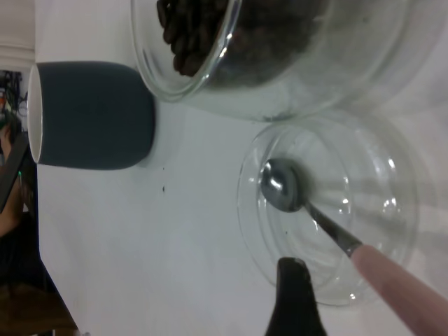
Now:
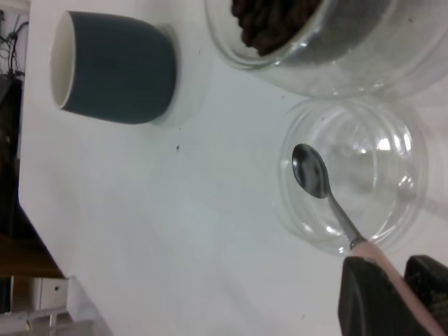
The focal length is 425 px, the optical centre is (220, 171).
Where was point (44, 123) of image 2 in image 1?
[52, 176]
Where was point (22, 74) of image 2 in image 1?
hidden
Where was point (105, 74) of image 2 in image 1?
[76, 122]
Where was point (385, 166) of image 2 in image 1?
[366, 191]
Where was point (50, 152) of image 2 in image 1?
[59, 204]
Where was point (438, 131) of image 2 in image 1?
[417, 144]
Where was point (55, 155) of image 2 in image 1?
[63, 207]
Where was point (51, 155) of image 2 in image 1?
[60, 208]
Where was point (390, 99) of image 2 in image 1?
[360, 112]
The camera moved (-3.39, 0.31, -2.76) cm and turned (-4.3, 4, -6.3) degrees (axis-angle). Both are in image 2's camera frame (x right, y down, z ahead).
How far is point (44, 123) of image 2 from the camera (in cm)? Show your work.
In image 1: (52, 176)
Lens distortion: small
With the camera's turn undone = (52, 176) rotated by (4.3, -4, 6.3) degrees = (18, 123)
Parallax in x = 18 - 44 = -26 px
Pixels from centre = 18 - 220 = -202 px
Depth = (focal length * move right - pixels from centre * move ahead) / parallax = (425 * (-3.39) - (-202) * (-2.76)) / (-26) = (-1440.75 - 557.52) / (-26) = -1998.27 / (-26) = 76.9 cm
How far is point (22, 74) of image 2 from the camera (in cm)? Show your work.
In image 1: hidden, so can't triangulate
Estimated depth ≈ 135.5 cm
